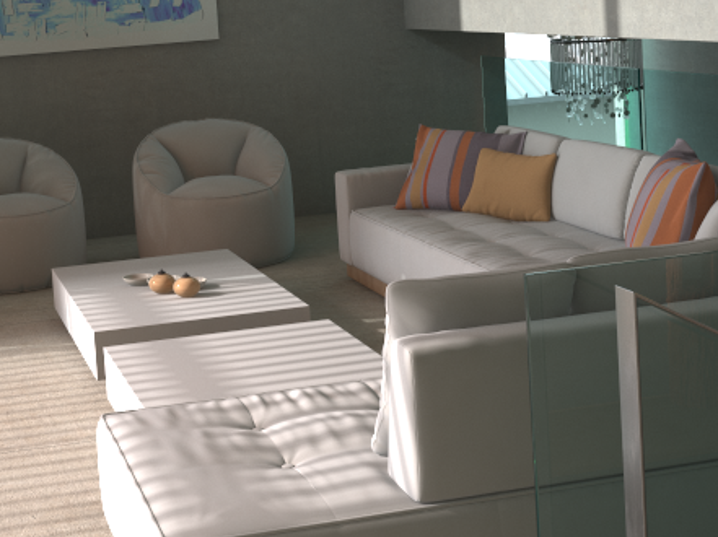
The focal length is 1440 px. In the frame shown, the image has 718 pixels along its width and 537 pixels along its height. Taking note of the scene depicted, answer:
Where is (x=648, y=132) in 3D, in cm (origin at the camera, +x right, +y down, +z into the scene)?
(155, -74, 790)

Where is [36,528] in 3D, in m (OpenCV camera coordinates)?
(-0.98, 0.78, 4.38)

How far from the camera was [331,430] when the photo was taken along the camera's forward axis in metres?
3.87

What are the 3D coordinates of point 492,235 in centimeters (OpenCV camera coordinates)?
(59, -15, 653)

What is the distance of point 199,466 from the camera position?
3.66 metres

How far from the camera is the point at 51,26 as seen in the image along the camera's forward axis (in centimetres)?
890

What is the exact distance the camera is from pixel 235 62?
9.37m

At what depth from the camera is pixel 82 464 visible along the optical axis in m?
4.93

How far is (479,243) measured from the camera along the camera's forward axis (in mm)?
6263

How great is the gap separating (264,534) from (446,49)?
691cm

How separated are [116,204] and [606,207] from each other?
3.97 meters

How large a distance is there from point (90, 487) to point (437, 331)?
67.4 inches

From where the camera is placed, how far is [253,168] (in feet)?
27.1

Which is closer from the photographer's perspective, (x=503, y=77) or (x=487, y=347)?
(x=487, y=347)

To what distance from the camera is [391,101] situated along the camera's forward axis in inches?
385

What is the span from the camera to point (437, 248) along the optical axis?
248 inches

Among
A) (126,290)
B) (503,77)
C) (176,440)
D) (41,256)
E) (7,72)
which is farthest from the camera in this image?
(503,77)

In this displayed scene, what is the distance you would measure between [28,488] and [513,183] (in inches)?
120

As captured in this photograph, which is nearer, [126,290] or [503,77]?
[126,290]

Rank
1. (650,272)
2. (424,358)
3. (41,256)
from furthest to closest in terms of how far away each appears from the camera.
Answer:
1. (41,256)
2. (424,358)
3. (650,272)

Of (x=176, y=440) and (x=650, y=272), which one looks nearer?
(x=650, y=272)

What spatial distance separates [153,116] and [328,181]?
4.19ft

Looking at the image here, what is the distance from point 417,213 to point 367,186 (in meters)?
0.38
